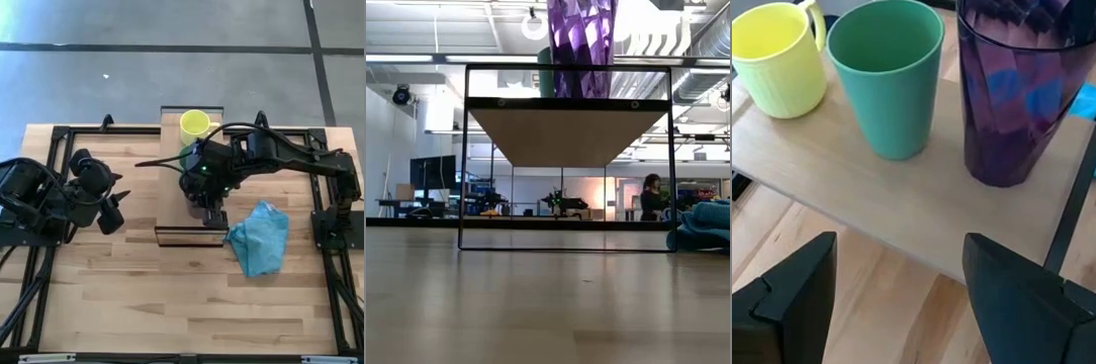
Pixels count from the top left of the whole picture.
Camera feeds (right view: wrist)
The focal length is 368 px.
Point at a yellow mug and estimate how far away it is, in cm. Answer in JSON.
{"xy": [779, 58], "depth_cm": 32.8}
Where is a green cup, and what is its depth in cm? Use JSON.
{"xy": [888, 77], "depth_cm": 24.7}
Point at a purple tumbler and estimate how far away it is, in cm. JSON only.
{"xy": [1024, 88], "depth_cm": 21.4}
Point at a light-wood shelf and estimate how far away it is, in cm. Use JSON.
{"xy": [837, 174], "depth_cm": 35.8}
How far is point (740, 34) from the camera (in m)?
0.366
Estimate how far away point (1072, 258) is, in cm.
42.4
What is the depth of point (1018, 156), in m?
0.277
